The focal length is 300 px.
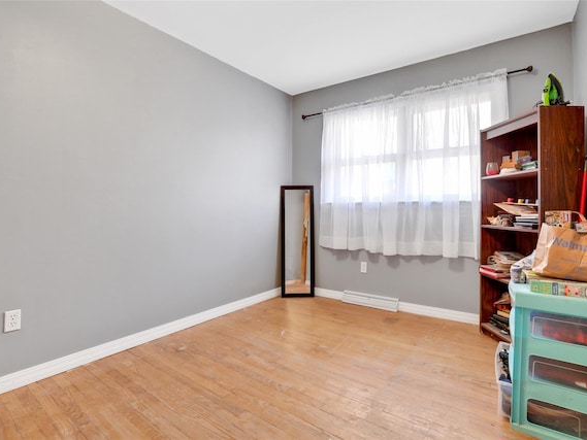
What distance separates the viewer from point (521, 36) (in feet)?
8.14

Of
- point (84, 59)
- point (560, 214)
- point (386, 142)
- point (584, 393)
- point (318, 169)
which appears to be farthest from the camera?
point (318, 169)

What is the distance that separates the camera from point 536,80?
2413 millimetres

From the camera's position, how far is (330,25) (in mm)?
2382

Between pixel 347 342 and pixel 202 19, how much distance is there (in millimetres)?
2748

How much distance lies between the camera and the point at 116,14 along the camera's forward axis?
87.1 inches

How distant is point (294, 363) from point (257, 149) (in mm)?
2278

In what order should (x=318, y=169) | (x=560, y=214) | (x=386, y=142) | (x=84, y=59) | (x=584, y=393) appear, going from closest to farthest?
(x=584, y=393)
(x=560, y=214)
(x=84, y=59)
(x=386, y=142)
(x=318, y=169)

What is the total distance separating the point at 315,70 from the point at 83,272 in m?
2.76

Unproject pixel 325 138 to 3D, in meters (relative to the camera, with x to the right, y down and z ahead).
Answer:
(0.38, -0.95, 3.52)

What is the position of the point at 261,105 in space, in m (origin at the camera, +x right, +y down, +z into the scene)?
(-0.36, -1.31, 3.46)

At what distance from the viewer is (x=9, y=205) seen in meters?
1.78

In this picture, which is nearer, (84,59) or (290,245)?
(84,59)

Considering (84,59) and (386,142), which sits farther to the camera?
(386,142)

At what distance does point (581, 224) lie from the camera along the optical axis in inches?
54.3

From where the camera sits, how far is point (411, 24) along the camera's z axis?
235 centimetres

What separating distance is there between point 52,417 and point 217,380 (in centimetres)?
80

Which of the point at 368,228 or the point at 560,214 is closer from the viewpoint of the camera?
the point at 560,214

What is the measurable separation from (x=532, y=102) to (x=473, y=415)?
242 cm

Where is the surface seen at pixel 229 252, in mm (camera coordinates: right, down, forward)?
(-653, 339, 3110)

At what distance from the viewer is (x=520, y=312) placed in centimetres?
136

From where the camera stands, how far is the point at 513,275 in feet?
5.27

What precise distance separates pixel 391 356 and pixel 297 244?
1.87 metres
